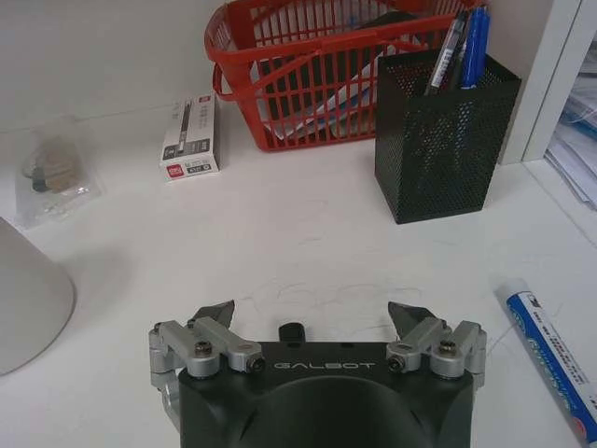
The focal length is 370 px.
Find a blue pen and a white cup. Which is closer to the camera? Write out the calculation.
Blue pen: pixel (550, 359), depth ~ 19.8 cm
White cup: pixel (28, 290), depth ~ 24.5 cm
Compare the depths: 19.8 < 24.5
Answer: blue pen
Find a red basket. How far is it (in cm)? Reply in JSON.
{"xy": [308, 74], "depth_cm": 32.5}
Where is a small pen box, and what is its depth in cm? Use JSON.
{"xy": [191, 135], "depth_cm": 40.5}
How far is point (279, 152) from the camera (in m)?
0.398
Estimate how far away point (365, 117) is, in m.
0.375
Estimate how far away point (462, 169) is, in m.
0.267
